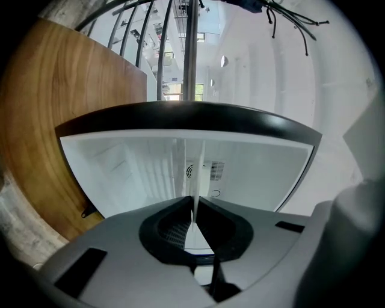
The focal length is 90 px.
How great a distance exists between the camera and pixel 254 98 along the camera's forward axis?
10.697ft

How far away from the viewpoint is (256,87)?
3.007 m

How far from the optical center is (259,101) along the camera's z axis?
3.040 m

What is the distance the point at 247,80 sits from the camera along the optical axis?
3384mm

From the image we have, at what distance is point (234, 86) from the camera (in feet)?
13.862
